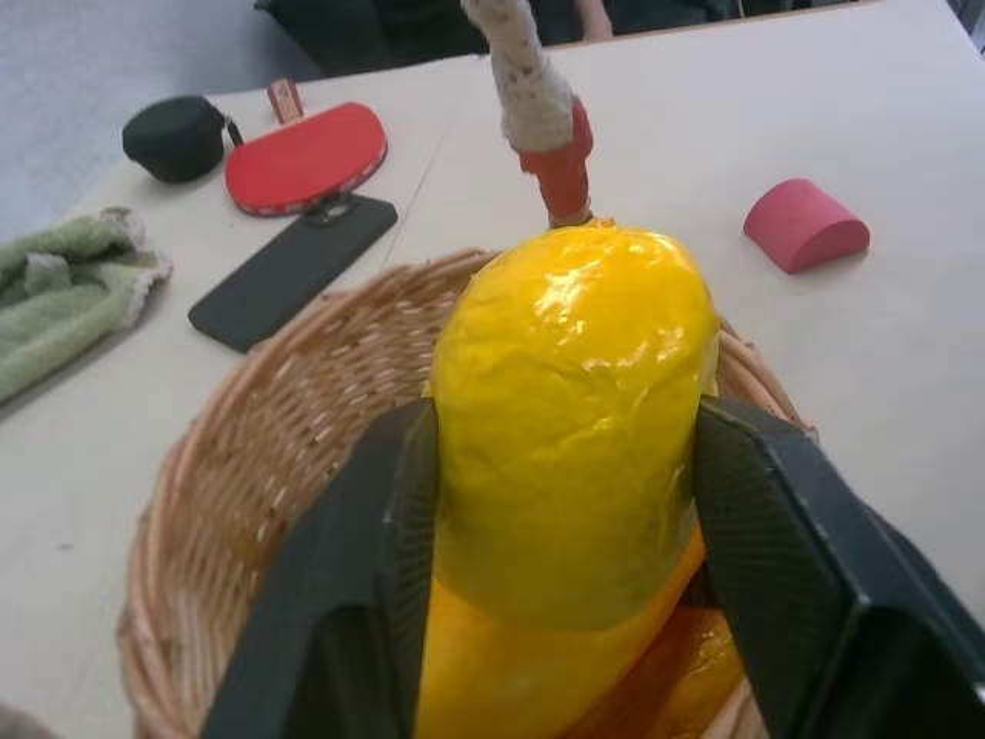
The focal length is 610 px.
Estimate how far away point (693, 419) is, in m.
0.092
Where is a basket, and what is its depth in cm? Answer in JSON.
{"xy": [279, 427], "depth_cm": 22.5}
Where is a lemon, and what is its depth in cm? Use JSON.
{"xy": [576, 353], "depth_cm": 8.7}
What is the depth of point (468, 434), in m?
0.091
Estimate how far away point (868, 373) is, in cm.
27.5
